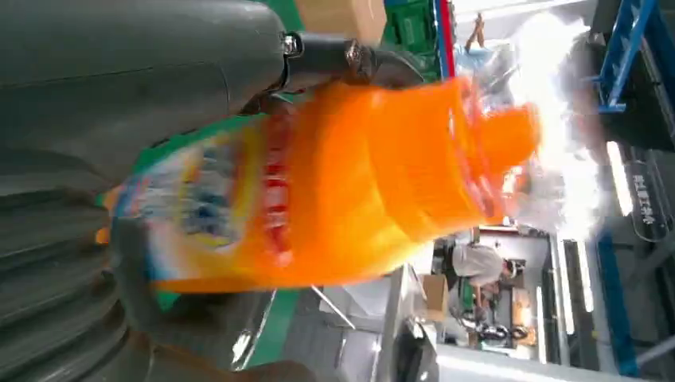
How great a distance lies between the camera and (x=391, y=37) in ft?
8.409

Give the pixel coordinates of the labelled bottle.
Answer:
(334, 183)
